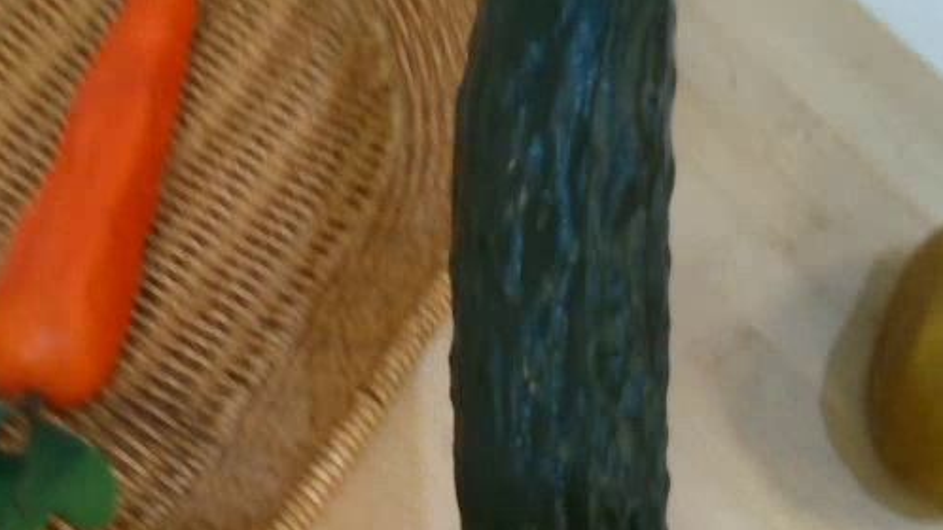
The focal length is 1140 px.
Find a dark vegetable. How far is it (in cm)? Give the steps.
Pixel: (563, 112)
Edges: (453, 376), (667, 375)
Span in the image = √((667 − 453)² + (376 − 375)²) = 214 px
Real span ≈ 2.7 cm
Depth = focal length × real span ÷ span in the image = 1140 × 2.7 ÷ 214 = 14.4 cm
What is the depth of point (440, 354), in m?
0.374
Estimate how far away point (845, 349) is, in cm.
37.4
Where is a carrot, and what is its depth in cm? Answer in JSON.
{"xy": [59, 307], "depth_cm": 34.1}
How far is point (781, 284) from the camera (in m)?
0.381
